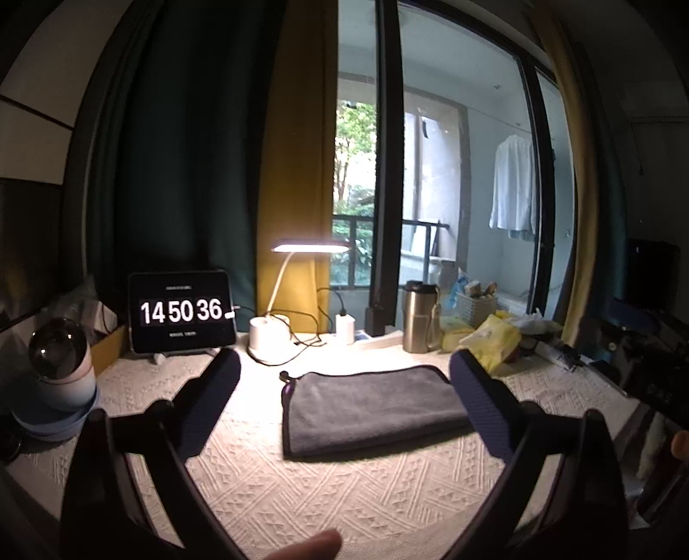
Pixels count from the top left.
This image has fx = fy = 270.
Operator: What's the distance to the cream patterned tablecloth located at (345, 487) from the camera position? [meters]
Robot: ~0.232 meters
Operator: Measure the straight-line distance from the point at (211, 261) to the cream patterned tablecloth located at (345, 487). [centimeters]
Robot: ~54.2 centimeters
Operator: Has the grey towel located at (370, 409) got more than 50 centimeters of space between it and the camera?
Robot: no
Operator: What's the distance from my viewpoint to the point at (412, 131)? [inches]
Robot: ~87.2 inches
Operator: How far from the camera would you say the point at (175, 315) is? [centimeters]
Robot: ~49.0 centimeters
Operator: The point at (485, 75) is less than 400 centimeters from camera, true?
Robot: yes
